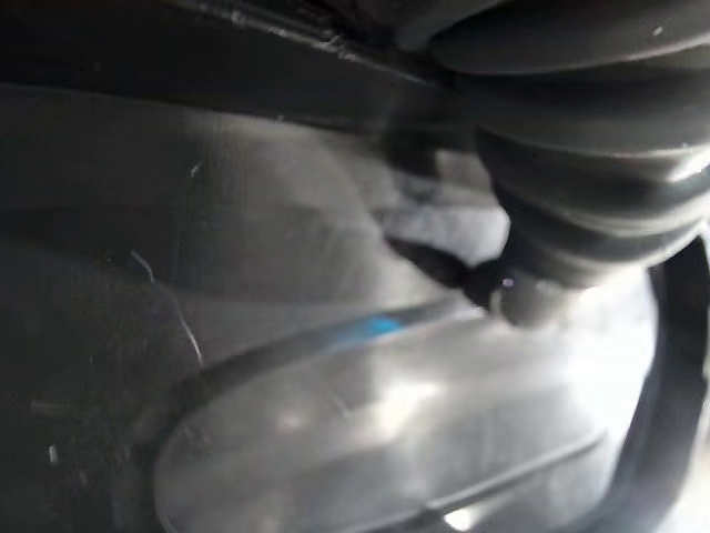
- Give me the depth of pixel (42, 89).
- It's 6.2 centimetres away.
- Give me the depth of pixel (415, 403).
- It's 12.1 centimetres away.
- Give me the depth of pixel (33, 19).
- It's 5.4 centimetres away.
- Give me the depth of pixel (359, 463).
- It's 11.2 centimetres away.
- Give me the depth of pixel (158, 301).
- It's 8.4 centimetres away.
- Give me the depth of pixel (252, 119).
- It's 8.4 centimetres away.
